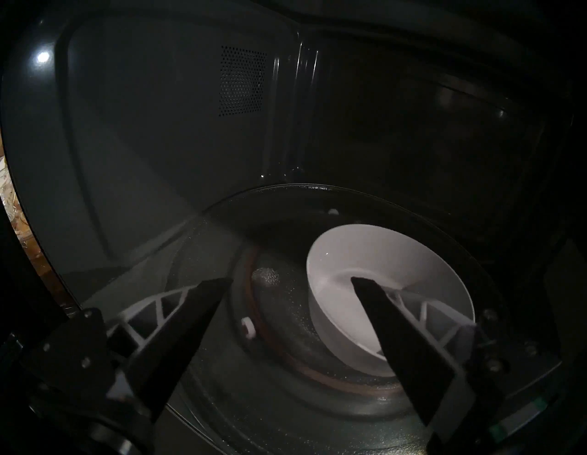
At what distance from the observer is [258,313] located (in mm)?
166

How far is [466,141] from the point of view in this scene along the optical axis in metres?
0.251

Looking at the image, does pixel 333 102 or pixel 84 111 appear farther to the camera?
pixel 333 102

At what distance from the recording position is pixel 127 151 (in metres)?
0.147

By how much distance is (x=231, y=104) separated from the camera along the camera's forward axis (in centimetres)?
22.3

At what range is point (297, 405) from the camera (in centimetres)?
12.0

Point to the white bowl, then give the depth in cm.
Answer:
[375, 254], 19.8 cm

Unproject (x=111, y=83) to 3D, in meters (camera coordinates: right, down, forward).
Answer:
(-0.113, -0.088, 0.116)

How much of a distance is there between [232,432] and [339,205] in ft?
0.894

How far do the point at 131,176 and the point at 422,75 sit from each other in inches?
12.85

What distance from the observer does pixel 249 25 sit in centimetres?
18.8

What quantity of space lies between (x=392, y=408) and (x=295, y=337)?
79mm

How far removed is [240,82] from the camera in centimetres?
21.9

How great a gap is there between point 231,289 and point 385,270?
13.7cm

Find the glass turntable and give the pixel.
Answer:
(222, 223)

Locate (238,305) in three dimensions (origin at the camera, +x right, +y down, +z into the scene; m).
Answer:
(-0.040, 0.064, 0.169)

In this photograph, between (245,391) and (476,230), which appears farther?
(476,230)

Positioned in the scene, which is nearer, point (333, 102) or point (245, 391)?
point (245, 391)

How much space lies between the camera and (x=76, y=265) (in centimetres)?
13.8
